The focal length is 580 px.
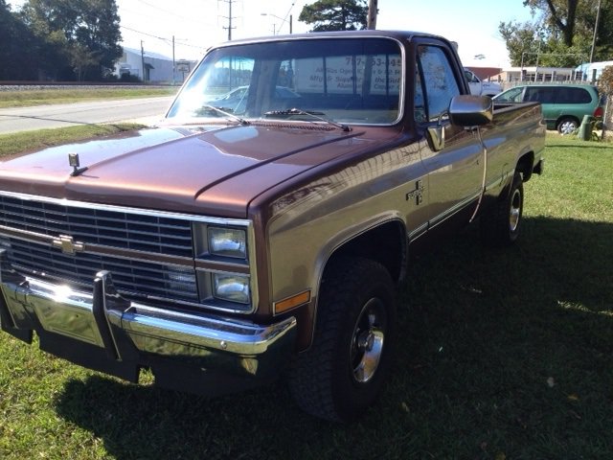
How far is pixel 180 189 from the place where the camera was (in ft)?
7.48

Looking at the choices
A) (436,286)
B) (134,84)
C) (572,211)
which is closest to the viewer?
(436,286)

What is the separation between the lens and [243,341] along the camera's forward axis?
2.17 meters

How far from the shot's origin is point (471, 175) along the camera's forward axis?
4207 millimetres

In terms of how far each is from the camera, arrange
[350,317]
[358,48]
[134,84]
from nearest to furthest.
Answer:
[350,317] → [358,48] → [134,84]

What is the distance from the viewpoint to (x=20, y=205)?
2.69 meters

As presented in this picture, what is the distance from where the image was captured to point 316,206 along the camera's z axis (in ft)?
7.96

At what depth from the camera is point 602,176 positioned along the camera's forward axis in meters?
9.50

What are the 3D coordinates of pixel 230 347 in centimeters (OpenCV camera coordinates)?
(-29, 44, 219)

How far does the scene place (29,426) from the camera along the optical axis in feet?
9.50

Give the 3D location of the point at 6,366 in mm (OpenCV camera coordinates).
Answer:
(-1792, 815, 3451)

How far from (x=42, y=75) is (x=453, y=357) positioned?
212ft

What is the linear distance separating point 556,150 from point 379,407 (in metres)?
11.5

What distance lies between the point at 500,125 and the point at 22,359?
3.93 metres

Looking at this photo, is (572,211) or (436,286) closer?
(436,286)

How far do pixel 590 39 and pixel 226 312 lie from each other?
53701 mm

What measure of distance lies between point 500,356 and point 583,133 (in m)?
13.7

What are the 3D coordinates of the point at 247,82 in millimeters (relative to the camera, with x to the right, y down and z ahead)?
(-392, -979, 3852)

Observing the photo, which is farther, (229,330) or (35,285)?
(35,285)

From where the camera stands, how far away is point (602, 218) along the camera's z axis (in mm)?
6855

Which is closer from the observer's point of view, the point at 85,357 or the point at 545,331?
the point at 85,357

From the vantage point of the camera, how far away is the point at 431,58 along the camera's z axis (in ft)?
12.8

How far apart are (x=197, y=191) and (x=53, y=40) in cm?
6585
